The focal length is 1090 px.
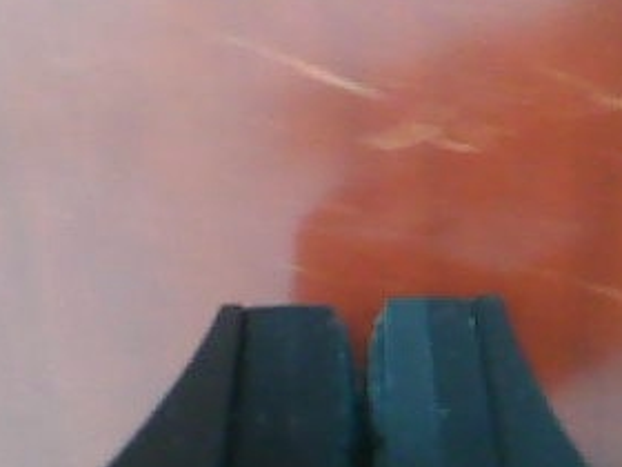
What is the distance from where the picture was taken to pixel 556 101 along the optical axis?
0.125 meters

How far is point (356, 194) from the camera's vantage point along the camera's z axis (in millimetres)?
134

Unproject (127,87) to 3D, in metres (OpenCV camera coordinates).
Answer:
(-0.022, -0.018, 0.132)

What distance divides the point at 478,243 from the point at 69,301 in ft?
0.179

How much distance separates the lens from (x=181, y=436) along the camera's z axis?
0.090 metres

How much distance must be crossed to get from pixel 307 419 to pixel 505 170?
4.9cm

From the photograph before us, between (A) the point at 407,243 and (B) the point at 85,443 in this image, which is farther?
(B) the point at 85,443

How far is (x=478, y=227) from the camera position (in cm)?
13.4

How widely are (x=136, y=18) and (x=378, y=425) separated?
0.059m

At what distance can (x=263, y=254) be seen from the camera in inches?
5.54

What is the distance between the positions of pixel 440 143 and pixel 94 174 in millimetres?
44

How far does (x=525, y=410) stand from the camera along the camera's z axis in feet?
0.312

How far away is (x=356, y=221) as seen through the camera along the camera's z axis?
136mm

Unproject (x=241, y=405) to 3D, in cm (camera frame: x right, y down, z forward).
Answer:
(-0.6, 1.4, 9.5)

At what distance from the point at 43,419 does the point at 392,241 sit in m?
0.057

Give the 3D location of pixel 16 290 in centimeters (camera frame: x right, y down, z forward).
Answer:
(-3.9, 0.7, 14.9)

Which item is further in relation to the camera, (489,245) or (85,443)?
(85,443)

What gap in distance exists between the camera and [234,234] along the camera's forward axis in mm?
140

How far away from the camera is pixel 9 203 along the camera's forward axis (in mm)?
142

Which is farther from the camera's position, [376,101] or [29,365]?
[29,365]
